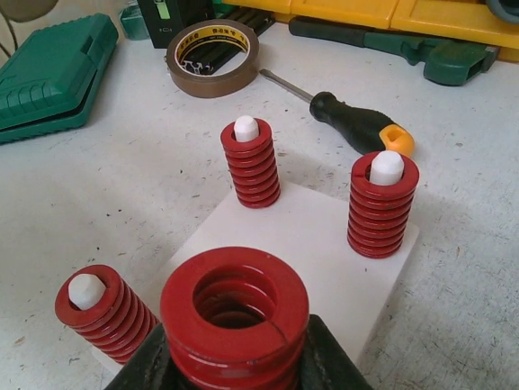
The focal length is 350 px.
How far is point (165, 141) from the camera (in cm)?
32.4
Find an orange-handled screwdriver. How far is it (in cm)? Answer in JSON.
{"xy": [368, 130], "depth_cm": 24.5}
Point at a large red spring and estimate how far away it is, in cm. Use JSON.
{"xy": [120, 321], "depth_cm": 14.7}
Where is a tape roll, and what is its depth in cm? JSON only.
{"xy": [214, 31], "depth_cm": 38.1}
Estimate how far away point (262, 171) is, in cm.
20.4
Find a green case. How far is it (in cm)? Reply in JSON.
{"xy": [42, 94], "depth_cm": 33.6}
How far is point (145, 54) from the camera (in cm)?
46.1
